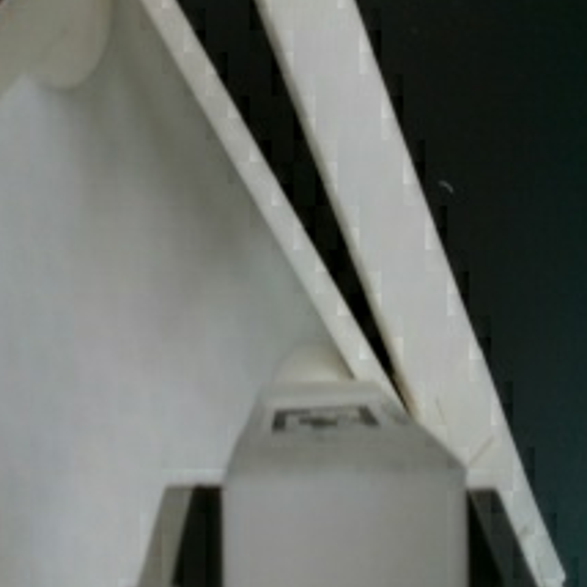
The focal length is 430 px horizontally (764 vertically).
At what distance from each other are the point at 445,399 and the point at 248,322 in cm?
6.5

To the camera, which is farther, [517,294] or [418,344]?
[517,294]

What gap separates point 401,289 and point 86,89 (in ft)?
0.346

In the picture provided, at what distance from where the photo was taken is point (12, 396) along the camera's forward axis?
0.485 ft

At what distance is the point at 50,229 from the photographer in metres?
0.144

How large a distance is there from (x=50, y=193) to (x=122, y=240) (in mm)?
24

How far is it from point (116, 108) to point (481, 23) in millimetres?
121

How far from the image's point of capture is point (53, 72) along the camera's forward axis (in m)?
0.139

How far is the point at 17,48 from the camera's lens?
136mm

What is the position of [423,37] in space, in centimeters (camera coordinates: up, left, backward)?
(4.8, -4.3, -14.3)

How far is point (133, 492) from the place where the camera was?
152 millimetres

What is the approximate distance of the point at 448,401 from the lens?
0.127 m

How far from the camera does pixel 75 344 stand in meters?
0.147

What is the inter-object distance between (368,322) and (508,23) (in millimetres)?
75

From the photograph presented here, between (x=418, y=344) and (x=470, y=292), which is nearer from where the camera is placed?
(x=418, y=344)

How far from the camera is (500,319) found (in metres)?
0.153

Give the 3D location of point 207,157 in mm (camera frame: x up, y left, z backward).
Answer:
(25, 29, -143)

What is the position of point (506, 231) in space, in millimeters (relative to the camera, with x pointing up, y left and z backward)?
(12, -74, -150)

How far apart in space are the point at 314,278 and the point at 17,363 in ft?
0.336

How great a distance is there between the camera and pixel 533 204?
0.149 meters
